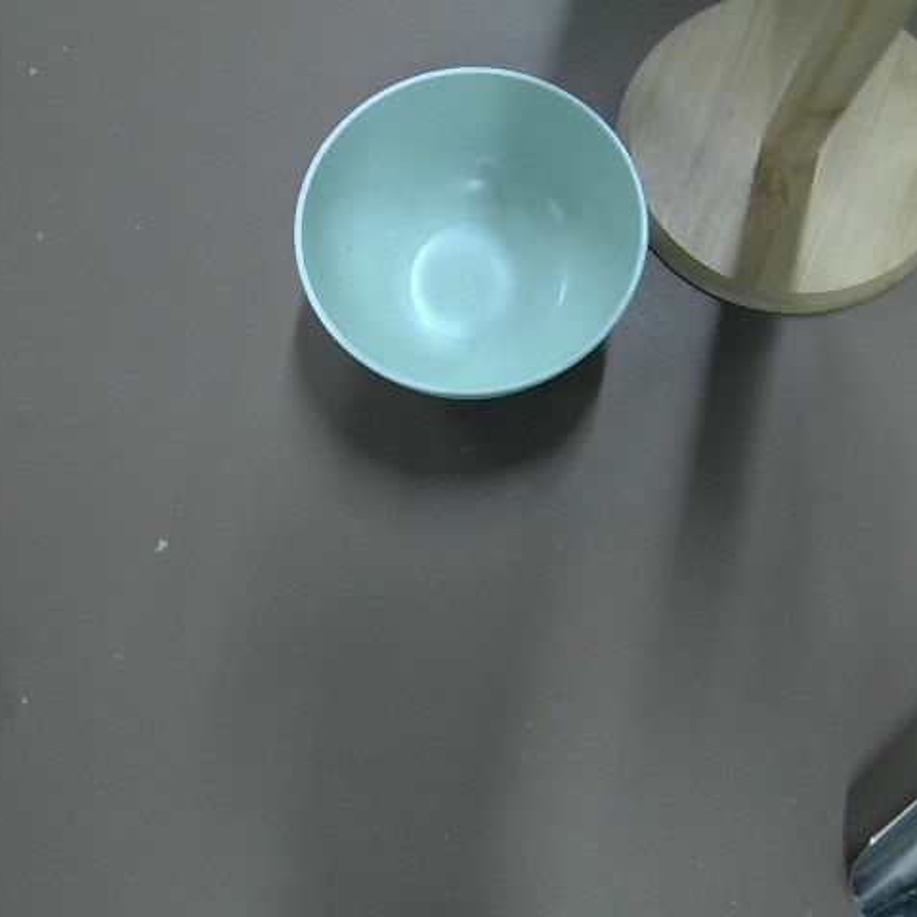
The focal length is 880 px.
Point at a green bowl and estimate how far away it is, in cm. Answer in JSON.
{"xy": [472, 218], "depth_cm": 38.2}
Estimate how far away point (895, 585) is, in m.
0.354
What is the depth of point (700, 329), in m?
0.379
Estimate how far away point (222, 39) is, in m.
0.419
